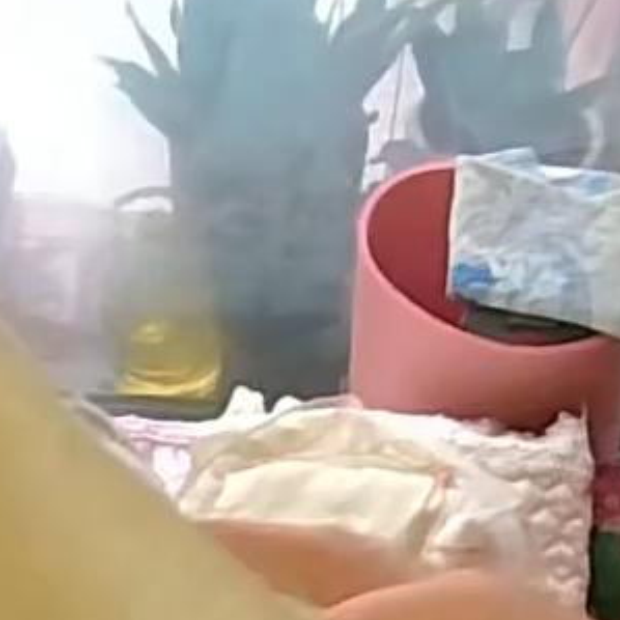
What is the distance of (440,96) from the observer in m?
1.798

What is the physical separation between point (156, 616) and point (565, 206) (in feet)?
3.164

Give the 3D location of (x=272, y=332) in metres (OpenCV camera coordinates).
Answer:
(-0.047, 0.028, 1.649)

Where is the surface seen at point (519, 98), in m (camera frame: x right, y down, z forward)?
(0.293, -0.296, 1.824)

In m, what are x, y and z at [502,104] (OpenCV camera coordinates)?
(0.269, -0.286, 1.815)

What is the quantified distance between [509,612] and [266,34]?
1.311 m

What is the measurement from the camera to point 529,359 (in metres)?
1.171

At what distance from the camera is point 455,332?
121.1 centimetres

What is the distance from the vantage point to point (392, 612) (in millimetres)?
369

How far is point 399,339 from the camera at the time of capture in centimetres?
124.7

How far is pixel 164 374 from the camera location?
1.843 metres

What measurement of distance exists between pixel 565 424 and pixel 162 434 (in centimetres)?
40.4

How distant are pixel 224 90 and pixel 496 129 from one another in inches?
16.31

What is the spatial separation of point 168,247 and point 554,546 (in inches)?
28.12

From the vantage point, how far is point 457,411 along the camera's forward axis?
1222mm

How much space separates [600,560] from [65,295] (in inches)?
43.59

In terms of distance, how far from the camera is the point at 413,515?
97.2cm

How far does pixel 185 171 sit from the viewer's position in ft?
5.380
